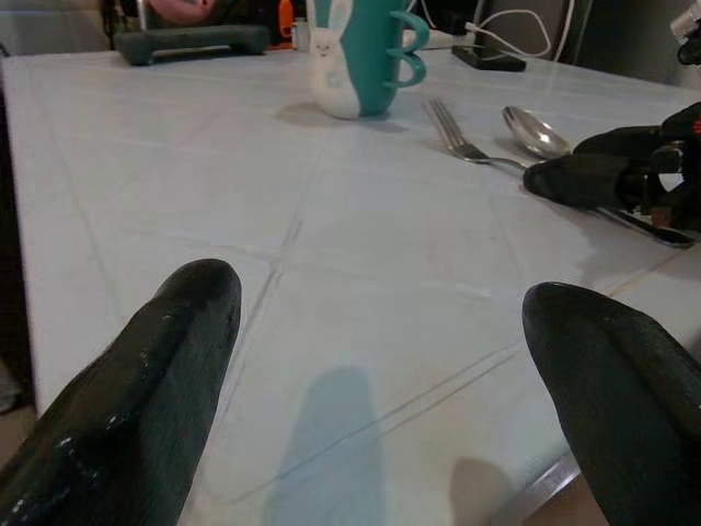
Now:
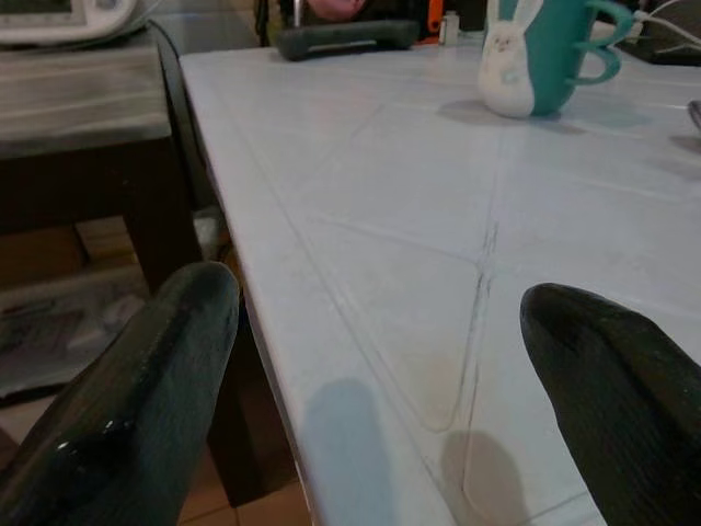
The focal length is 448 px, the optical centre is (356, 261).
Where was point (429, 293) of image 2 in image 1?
hidden
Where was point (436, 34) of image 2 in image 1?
[289, 40]
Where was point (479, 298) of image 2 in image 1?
[266, 293]
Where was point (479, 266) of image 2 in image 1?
[274, 263]
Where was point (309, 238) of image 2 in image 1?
[106, 249]
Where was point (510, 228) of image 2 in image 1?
[314, 224]
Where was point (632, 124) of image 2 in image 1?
[448, 122]
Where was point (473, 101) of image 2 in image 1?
[311, 104]
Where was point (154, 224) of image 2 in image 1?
out of view
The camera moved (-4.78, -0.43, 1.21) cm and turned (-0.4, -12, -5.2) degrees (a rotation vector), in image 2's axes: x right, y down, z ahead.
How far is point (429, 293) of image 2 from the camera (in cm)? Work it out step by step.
In image 1: hidden, so can't triangulate
Estimated depth ≈ 18.1 cm
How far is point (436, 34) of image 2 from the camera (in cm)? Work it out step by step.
In image 1: (289, 40)
Lens distortion: small
With the camera's turn undone = (289, 40) rotated by (0.4, 12, 5.2) degrees = (404, 36)
Shift in x = 404 - 436 = -32 px
Pixels from centre = 404 - 356 = 48 px
Depth = (focal length * move right - pixels from centre * move ahead) / shift = (448 * (-4.78) - 48 * 1.21) / (-32) = (-2141.44 - 58.08) / (-32) = -2199.52 / (-32) = 68.7 cm
